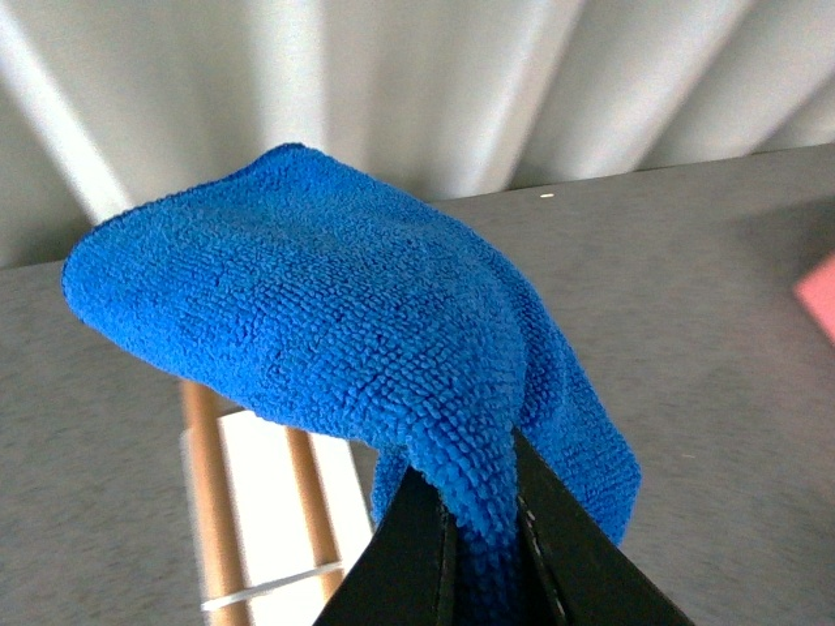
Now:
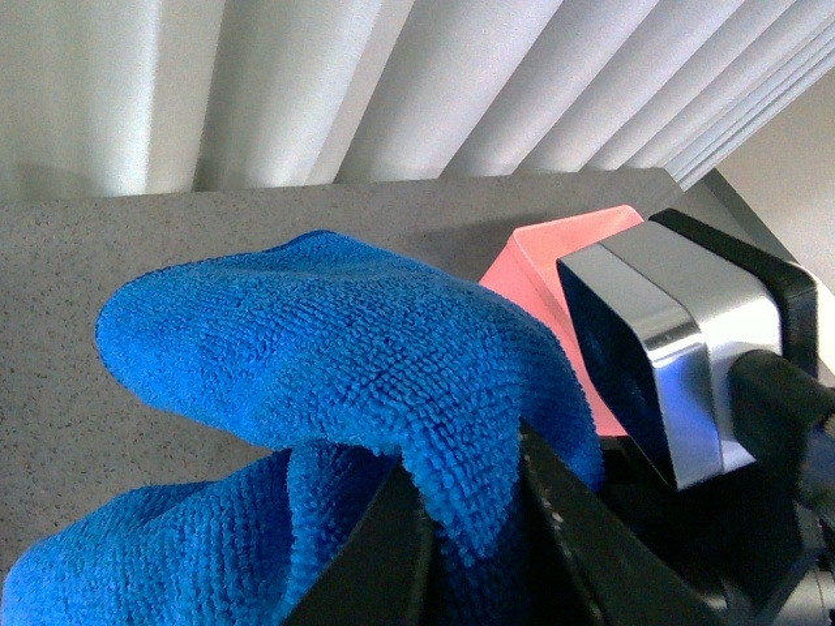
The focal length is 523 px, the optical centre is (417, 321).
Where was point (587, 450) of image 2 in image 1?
moved
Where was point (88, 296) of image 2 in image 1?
hidden
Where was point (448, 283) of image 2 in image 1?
moved
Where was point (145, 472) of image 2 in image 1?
hidden
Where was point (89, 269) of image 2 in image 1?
hidden
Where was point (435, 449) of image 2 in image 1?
moved
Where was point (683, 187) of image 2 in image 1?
out of view
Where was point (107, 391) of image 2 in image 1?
hidden
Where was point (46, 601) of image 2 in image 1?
hidden
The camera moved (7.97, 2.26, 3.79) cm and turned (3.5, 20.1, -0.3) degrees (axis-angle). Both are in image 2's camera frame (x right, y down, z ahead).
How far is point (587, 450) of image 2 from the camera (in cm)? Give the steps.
Match in image 1: it moved, so can't triangulate
Depth by eye ~ 11.0 cm
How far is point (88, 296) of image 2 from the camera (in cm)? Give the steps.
Match in image 1: hidden, so can't triangulate
Depth by eye ~ 38.9 cm
